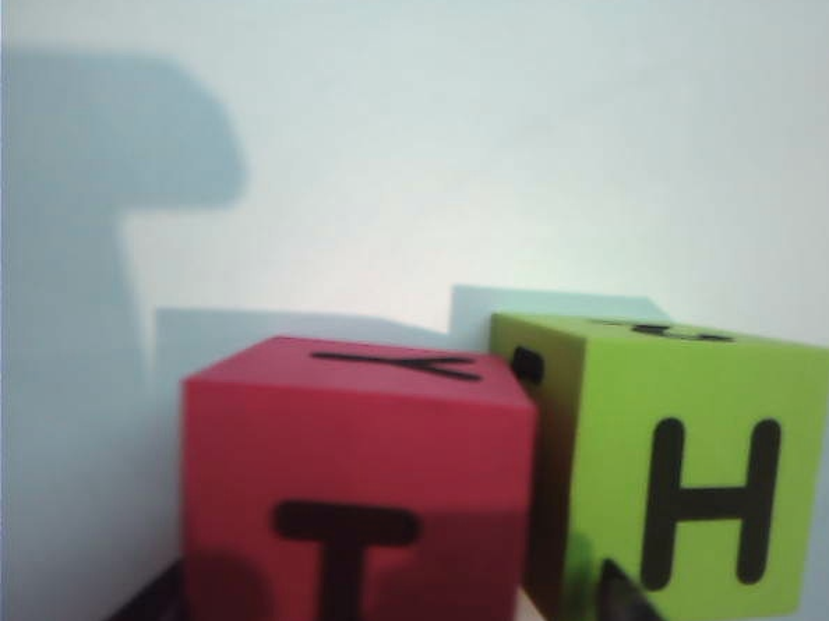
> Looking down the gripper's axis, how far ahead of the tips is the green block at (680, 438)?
2.2 cm in the pointing direction.
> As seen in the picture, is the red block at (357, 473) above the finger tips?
Yes.
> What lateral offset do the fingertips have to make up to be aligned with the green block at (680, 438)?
Roughly 4.7 cm right for the green block at (680, 438).
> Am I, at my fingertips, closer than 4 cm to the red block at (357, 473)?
yes
